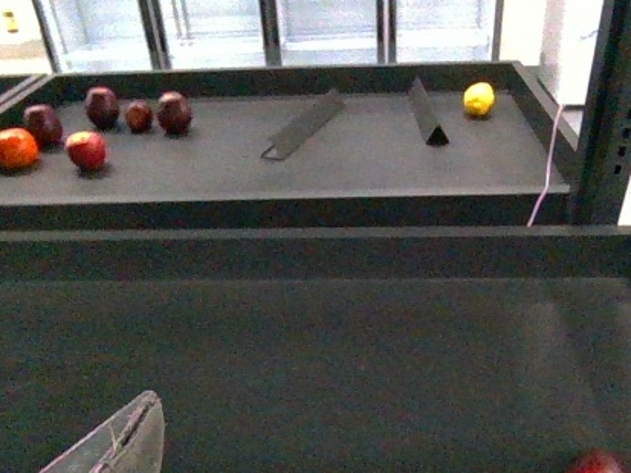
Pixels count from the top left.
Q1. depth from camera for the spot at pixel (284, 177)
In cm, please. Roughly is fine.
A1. 115

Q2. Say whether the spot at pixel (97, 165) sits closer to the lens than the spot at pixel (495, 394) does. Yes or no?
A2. No

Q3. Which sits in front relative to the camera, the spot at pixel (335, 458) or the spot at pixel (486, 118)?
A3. spot at pixel (335, 458)

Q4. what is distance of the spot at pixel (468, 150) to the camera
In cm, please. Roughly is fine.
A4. 121

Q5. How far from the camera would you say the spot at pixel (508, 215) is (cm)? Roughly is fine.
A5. 89

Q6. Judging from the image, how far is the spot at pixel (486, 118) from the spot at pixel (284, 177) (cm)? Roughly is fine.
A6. 52

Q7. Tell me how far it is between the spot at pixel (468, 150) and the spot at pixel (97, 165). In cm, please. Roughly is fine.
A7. 73

